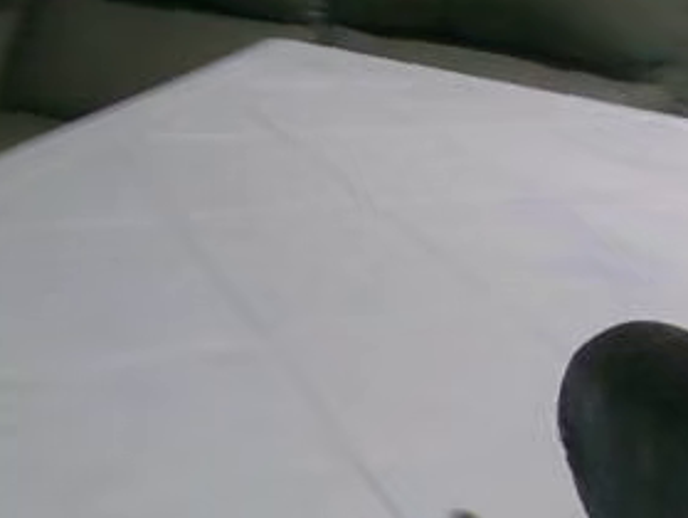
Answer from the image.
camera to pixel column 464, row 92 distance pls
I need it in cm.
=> I'd say 77.0 cm.
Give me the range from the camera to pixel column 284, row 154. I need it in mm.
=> About 531 mm from the camera.
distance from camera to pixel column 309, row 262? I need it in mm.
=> 396 mm or so.
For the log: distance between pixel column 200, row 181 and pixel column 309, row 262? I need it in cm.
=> I'd say 9.5 cm.
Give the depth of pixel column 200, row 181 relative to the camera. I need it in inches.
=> The camera is 18.3 in from pixel column 200, row 181.
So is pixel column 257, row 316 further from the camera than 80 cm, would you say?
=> No
